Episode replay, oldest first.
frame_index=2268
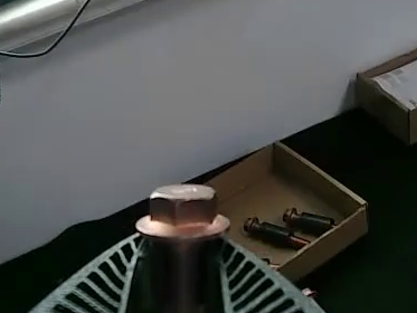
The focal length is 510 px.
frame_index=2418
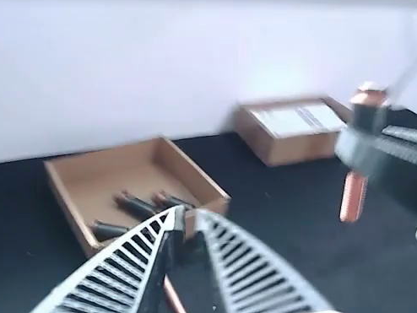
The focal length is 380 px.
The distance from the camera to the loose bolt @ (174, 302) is three hundred forty-two millimetres.
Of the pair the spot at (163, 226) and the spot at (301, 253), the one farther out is the spot at (301, 253).
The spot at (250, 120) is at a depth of five hundred fifty-five millimetres.
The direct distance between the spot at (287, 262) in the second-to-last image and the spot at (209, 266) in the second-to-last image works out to three hundred seventy-six millimetres.
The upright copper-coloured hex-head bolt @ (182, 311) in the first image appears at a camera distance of one hundred twenty-one millimetres.
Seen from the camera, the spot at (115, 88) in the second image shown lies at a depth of four hundred ninety-seven millimetres.
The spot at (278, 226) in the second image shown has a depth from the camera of four hundred forty-three millimetres.
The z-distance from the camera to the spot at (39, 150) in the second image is five hundred millimetres.
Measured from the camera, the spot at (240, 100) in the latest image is five hundred ninety-one millimetres away.
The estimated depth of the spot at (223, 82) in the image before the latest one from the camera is five hundred sixty-seven millimetres.
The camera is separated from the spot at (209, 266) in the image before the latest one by one hundred nineteen millimetres.
